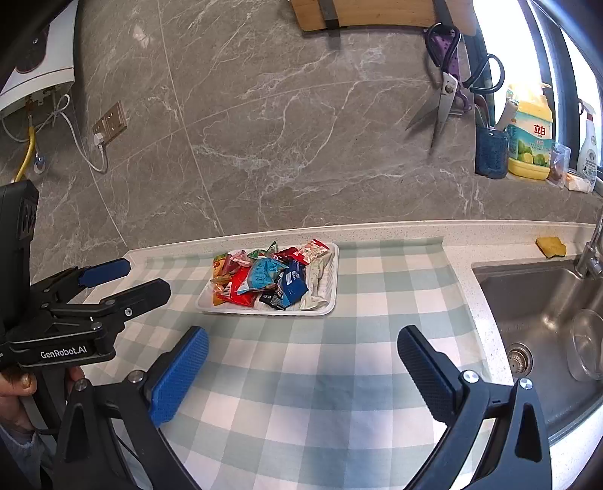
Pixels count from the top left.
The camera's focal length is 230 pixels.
How far is the spot at pixel (427, 314) from where the picture was taken, in centimetres? No need to be exact. Answer: Close to 34 centimetres.
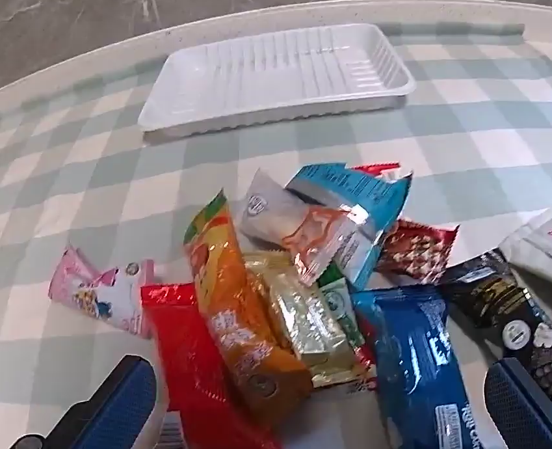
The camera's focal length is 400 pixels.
How far is the spot at pixel (472, 161) from where the picture was taken, in centimetres? No need to be exact. Answer: Close to 33 centimetres.
